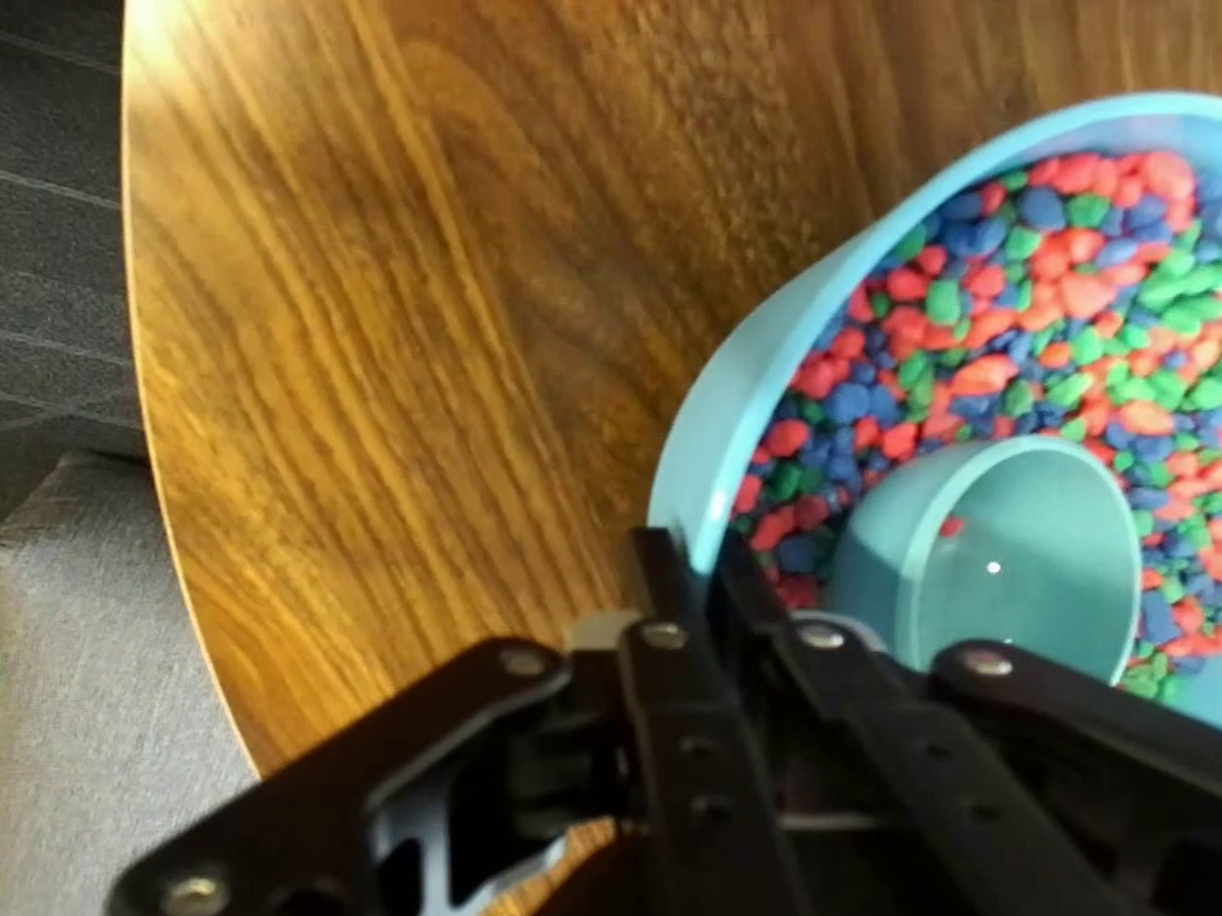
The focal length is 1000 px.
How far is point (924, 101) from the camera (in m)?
0.221
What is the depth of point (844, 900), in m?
0.086
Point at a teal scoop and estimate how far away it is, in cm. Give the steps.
Pixel: (1032, 557)
Edges: (841, 542), (1140, 564)
Apparent size = sqrt((1140 - 841)**2 + (564 - 542)**2) = 300 px
Physical size ~ 5.7 cm
Depth = focal length * physical size / apparent size = 1000 * 5.7 / 300 = 19.0 cm
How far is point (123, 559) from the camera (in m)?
1.035
